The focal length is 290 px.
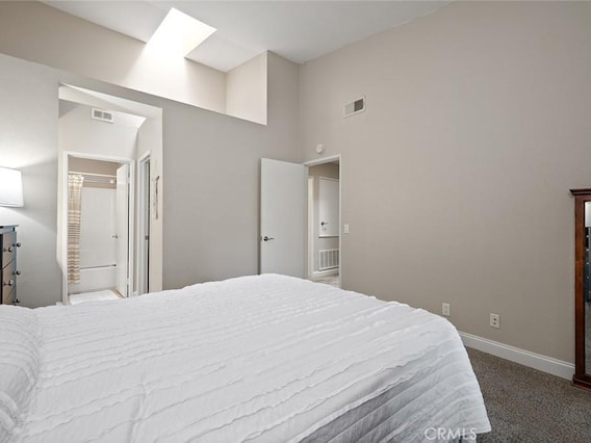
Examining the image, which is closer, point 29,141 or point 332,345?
point 332,345

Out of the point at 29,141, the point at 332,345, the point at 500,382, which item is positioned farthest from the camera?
the point at 29,141

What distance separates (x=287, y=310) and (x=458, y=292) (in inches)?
81.6

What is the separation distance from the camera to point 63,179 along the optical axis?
3.80m

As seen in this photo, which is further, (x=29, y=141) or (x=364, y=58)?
(x=364, y=58)

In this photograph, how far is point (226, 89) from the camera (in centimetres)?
474

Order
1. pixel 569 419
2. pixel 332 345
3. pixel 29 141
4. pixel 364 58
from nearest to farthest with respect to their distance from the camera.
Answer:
pixel 332 345
pixel 569 419
pixel 29 141
pixel 364 58

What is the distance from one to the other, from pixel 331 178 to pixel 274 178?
2849 mm

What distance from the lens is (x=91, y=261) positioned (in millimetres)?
4811

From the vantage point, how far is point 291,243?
13.8ft

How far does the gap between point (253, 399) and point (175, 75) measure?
4.54 metres

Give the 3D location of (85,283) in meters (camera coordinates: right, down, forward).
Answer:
(-3.35, 0.99, 4.68)

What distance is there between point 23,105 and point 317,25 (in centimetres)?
313

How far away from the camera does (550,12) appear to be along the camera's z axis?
2.26 m

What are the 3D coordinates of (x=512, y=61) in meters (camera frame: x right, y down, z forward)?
(1.88, -1.38, 2.46)

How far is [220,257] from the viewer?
361 centimetres

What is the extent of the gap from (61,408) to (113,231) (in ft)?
16.6

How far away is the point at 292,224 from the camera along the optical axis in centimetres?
422

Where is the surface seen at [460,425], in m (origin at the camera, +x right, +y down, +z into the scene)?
(0.67, 0.83, 1.15)

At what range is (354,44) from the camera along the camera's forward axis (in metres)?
3.69

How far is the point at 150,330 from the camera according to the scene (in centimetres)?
123

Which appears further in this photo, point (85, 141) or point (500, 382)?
point (85, 141)

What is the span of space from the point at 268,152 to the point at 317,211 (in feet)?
8.35
